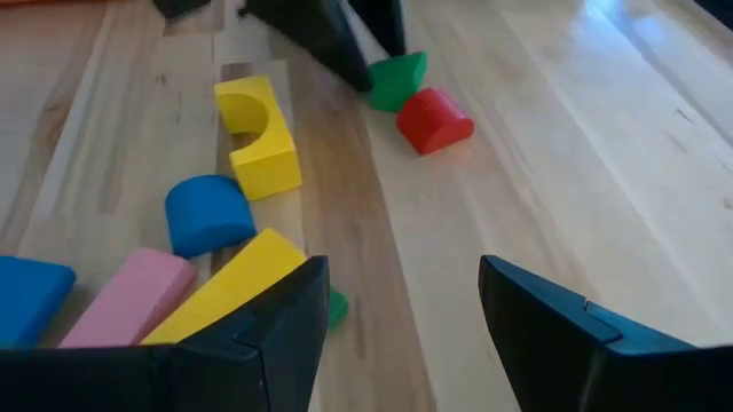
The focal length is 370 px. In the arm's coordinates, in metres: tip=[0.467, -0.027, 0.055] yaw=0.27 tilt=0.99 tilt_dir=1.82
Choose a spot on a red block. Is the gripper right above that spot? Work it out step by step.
Red block: pixel (433, 124)
Where the gripper would land: (393, 333)
Error right in the image ≈ 0.023 m
Error up in the image ≈ 0.111 m
Image right, in the arm's axes = (cos(yaw), sin(yaw)) = (cos(0.27), sin(0.27)) = (0.964, 0.267)
Image up, in the arm's axes = (-sin(yaw), cos(yaw)) = (-0.267, 0.964)
Move = error right × image right + error up × image up = 0.023 × (0.964, 0.267) + 0.111 × (-0.267, 0.964) = (-0.007, 0.113) m
Target = tip + move = (0.467, -0.027) + (-0.007, 0.113) = (0.460, 0.086) m
Distance to move = √((-0.007)² + 0.113²) = 0.113 m
Lined up (within 0.02 m)? 0.113 ≥ 0.02, so no
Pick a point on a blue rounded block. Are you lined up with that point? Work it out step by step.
Blue rounded block: pixel (207, 207)
Where the gripper would land: (393, 333)
Error right in the image ≈ -0.084 m
Error up in the image ≈ 0.048 m
Image right, in the arm's axes = (cos(yaw), sin(yaw)) = (cos(0.27), sin(0.27)) = (0.964, 0.267)
Image up, in the arm's axes = (-sin(yaw), cos(yaw)) = (-0.267, 0.964)
Move = error right × image right + error up × image up = -0.084 × (0.964, 0.267) + 0.048 × (-0.267, 0.964) = (-0.094, 0.024) m
Target = tip + move = (0.467, -0.027) + (-0.094, 0.024) = (0.373, -0.003) m
Distance to move = √((-0.094)² + 0.024²) = 0.097 m
Lined up (within 0.02 m)? 0.097 ≥ 0.02, so no
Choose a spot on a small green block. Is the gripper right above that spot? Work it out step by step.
Small green block: pixel (397, 72)
Where the gripper would land: (393, 333)
Error right in the image ≈ 0.005 m
Error up in the image ≈ 0.145 m
Image right, in the arm's axes = (cos(yaw), sin(yaw)) = (cos(0.27), sin(0.27)) = (0.964, 0.267)
Image up, in the arm's axes = (-sin(yaw), cos(yaw)) = (-0.267, 0.964)
Move = error right × image right + error up × image up = 0.005 × (0.964, 0.267) + 0.145 × (-0.267, 0.964) = (-0.034, 0.141) m
Target = tip + move = (0.467, -0.027) + (-0.034, 0.141) = (0.433, 0.114) m
Distance to move = √((-0.034)² + 0.141²) = 0.145 m
Lined up (within 0.02 m)? 0.145 ≥ 0.02, so no
